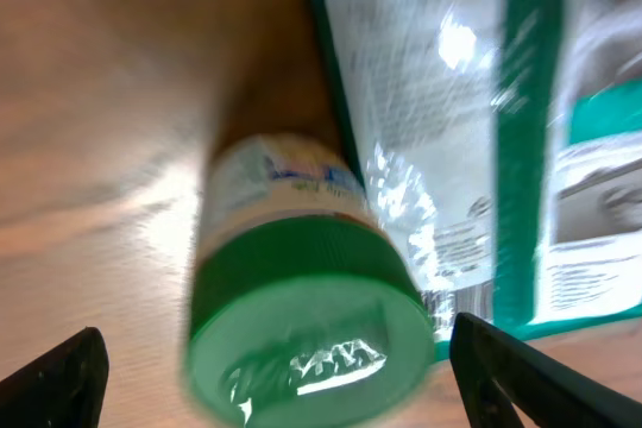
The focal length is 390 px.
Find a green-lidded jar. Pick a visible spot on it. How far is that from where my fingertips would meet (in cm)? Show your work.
Where the fingertips would meet: pixel (267, 353), depth ≈ 9.5 cm
Green-lidded jar: pixel (310, 348), depth ≈ 10.1 cm
Forward = object depth - fingertip depth = 10.1 - 9.5 = 0.6 cm
Right of the fingertips ≈ 1.1 cm
Down from the fingertips ≈ 0.1 cm
Straight-line distance = √(forward² + right² + down²) = √(0.6² + 1.1² + 0.1²) = 1.3 cm
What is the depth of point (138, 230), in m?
0.182
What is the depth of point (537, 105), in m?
0.151
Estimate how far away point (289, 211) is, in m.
0.111
